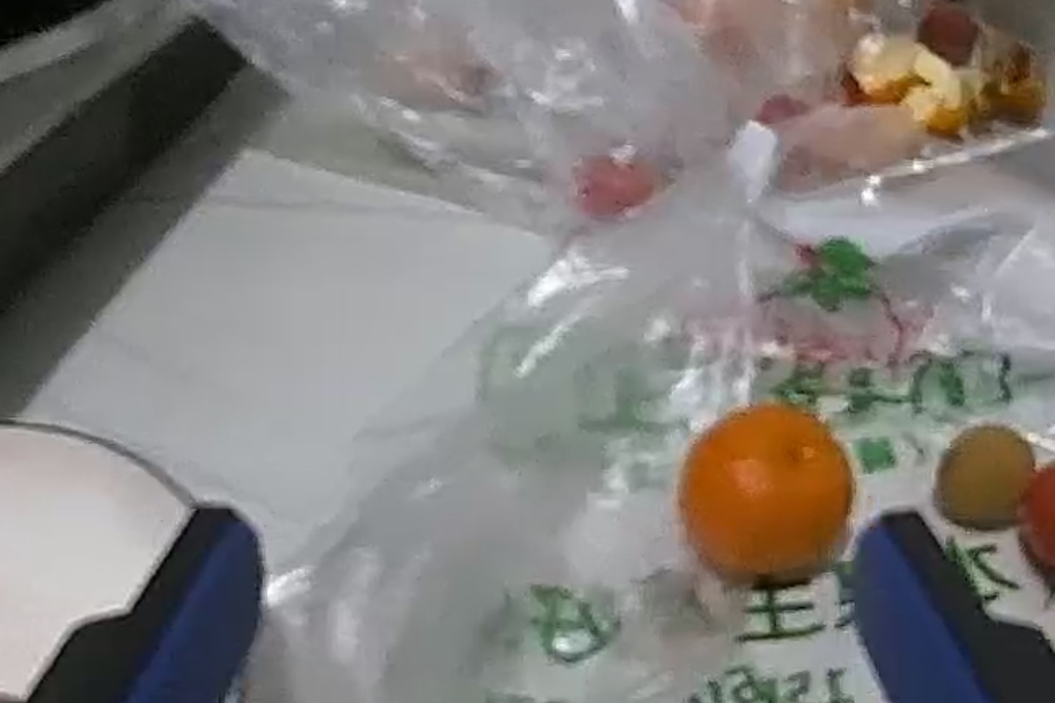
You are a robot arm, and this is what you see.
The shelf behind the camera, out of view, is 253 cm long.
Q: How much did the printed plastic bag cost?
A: The photo gives no way to tell what the bag cost.
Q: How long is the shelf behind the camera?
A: The shelf is 253 cm long.
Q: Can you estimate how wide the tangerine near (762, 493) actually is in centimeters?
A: To grasp the tangerine near (762, 493), the gripper must open about 4.1 centimeters.
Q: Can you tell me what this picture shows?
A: A gripper with two blue and black fingers reaches over a surface covered in clear plastic bags, with small round fruit-like items and printed green lettering in view.
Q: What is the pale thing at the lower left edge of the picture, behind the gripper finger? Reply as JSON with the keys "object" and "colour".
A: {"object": "round-edged item with a thin dark rim, only partly in view", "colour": "off-white"}
